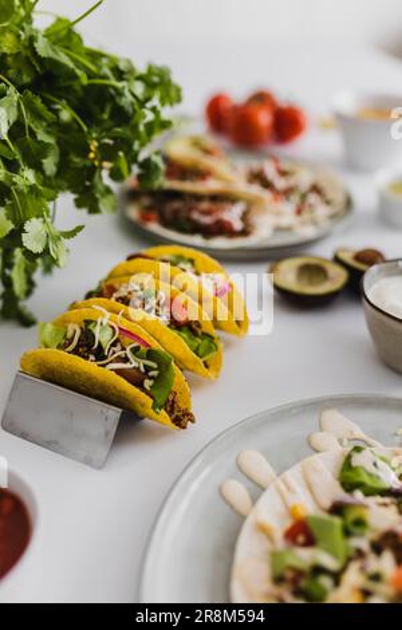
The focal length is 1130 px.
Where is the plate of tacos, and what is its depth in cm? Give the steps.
Position in the image: (235, 200)
Endpoints: (122, 195), (350, 208)
Size in pixels = sqrt((350 - 122)^2 + (208 - 195)^2) = 228 px
Real size: about 27.4 cm
Depth = focal length * real size / size in pixels = 1130 * 27.4 / 228 = 135.8 cm
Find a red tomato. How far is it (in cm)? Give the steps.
Position in the image: (251, 125)
Endpoints: (229, 133), (272, 115)
Size in pixels = sqrt((272 - 229)^2 + (133 - 115)^2) = 47 px
Real size: about 6.3 cm
Depth = focal length * real size / size in pixels = 1130 * 6.3 / 47 = 151.5 cm
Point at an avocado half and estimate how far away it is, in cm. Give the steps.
Position in the image: (308, 279)
Endpoints: (274, 276), (346, 282)
Size in pixels = sqrt((346 - 274)^2 + (282 - 276)^2) = 72 px
Real size: about 7.7 cm
Depth = focal length * real size / size in pixels = 1130 * 7.7 / 72 = 120.8 cm
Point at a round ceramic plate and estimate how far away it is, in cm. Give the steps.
Position in the image: (247, 249)
Endpoints: (129, 223), (341, 228)
Size in pixels = sqrt((341 - 129)^2 + (228 - 223)^2) = 212 px
Real size: about 23.7 cm
Depth = focal length * real size / size in pixels = 1130 * 23.7 / 212 = 126.3 cm
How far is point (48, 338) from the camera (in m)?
1.029
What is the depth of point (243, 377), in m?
1.092
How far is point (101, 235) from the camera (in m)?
1.315
